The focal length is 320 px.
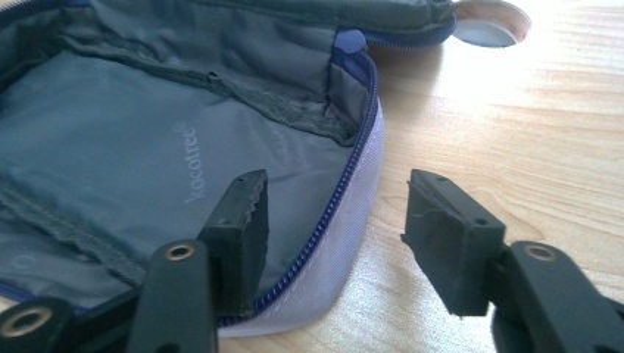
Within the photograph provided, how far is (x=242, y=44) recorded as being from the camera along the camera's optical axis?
0.16m

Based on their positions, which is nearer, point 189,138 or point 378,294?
point 378,294

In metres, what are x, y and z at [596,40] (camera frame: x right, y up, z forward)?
(0.156, 0.074, 0.174)

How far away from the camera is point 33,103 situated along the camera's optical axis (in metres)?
0.17

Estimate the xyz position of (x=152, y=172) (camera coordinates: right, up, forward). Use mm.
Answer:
(-65, 1, 130)

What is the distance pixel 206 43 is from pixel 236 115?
0.174ft

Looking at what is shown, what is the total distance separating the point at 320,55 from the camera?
0.486 ft

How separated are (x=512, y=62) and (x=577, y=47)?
3.7 cm

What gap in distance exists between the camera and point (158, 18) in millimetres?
179

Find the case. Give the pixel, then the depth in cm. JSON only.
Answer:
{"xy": [149, 133], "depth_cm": 15.0}

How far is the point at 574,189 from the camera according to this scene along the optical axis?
0.13 m

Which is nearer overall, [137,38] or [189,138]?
[189,138]

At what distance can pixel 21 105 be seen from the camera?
16.9 centimetres

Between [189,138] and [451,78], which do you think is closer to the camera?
[189,138]

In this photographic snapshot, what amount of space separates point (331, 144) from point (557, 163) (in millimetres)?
99

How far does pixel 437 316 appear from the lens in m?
0.11

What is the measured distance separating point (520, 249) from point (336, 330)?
0.226ft

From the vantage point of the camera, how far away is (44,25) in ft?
0.59
